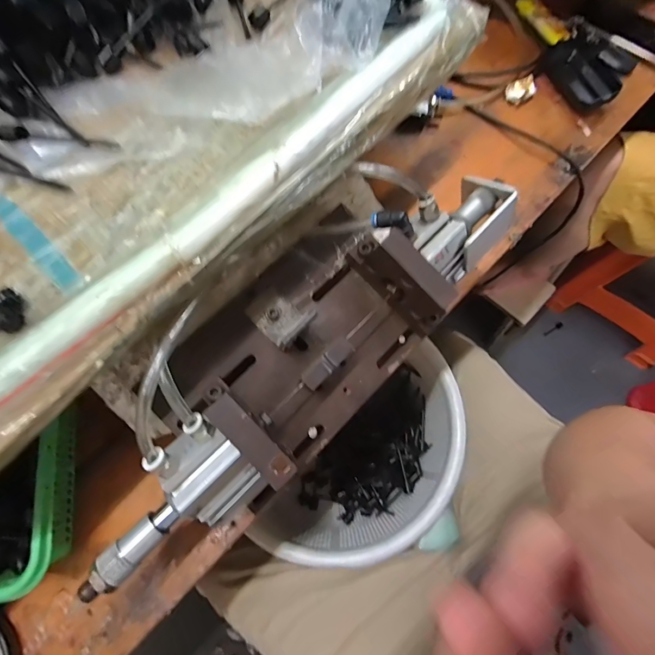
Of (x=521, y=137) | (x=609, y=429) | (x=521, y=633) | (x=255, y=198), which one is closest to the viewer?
(x=521, y=633)

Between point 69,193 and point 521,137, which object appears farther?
point 521,137

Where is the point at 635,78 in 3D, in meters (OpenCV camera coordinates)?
(0.412, -0.333, 0.494)

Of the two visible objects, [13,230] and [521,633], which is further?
[13,230]

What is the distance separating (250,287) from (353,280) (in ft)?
0.306

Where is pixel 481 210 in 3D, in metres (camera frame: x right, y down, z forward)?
(0.141, -0.107, 0.337)

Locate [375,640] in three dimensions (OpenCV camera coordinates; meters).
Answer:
(0.056, 0.366, 0.432)

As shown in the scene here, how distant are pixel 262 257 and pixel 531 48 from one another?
50.5cm

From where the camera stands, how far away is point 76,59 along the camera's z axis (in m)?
0.305

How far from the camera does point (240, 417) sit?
242 mm

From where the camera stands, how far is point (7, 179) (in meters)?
0.273

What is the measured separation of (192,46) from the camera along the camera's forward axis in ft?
1.004

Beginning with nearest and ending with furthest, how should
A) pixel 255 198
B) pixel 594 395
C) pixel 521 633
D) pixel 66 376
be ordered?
pixel 521 633, pixel 66 376, pixel 255 198, pixel 594 395

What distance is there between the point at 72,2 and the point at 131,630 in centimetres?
49.8

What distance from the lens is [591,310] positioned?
1.068 m

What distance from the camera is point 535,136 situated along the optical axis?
1.476ft

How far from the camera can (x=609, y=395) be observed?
1.022m

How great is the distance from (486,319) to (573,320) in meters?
0.329

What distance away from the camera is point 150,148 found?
0.922 ft

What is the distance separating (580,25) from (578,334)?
0.861 meters

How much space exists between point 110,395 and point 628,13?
0.831m

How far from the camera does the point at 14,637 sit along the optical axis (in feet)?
0.944

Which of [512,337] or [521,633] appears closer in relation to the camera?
[521,633]
